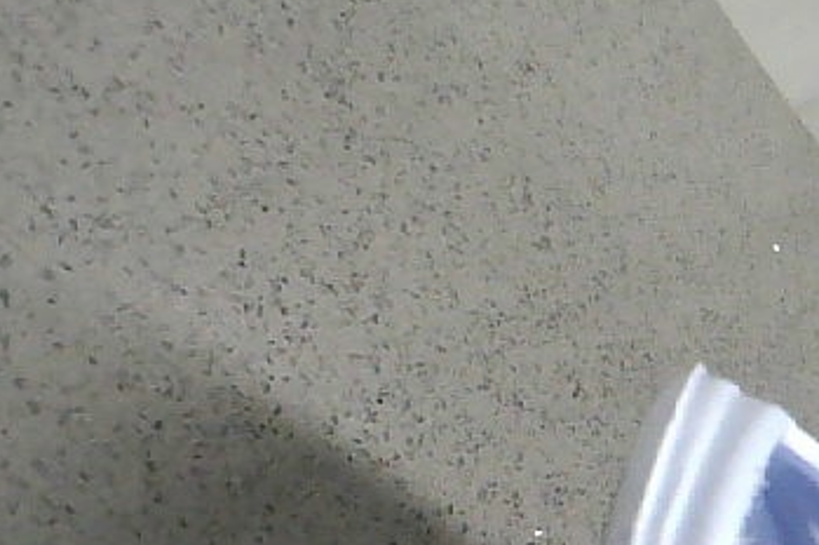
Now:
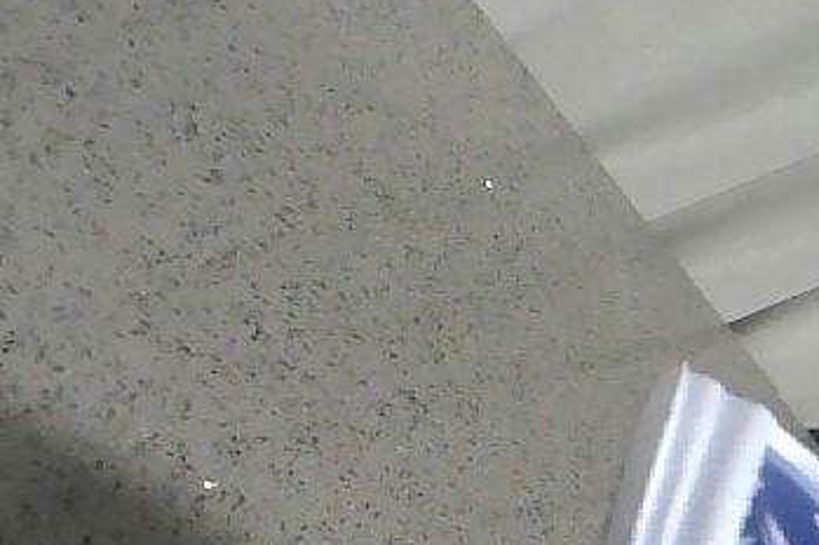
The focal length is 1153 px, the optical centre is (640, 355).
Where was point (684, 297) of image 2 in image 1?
out of view
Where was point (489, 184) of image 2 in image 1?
[776, 248]
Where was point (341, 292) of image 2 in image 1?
[647, 352]
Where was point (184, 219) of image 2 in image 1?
[519, 282]
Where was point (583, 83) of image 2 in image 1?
out of view
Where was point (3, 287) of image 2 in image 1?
[378, 343]
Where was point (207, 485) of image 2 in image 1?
[536, 532]
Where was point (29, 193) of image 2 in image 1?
[399, 258]
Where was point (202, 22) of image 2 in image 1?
[537, 99]
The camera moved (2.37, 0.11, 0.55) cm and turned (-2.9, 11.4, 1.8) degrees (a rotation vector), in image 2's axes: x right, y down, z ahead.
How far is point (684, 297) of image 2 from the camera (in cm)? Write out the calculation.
Match in image 1: out of view, so can't triangulate
Estimated depth ≈ 74.7 cm
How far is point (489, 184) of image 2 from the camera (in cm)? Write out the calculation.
Match in image 1: (776, 248)
Lens distortion: small
Corrected for the turn = (776, 248) rotated by (2.9, -11.4, -1.8) degrees = (542, 188)
Shift in x = 542 - 489 = 53 px
Pixels from centre = 542 - 640 = -98 px
Depth = (focal length × move right - pixels from centre × move ahead) / shift = (1153 × 2.37 - (-98) × 0.55) / 53 = (2732.61 - (-53.9)) / 53 = 2786.51 / 53 = 52.6 cm
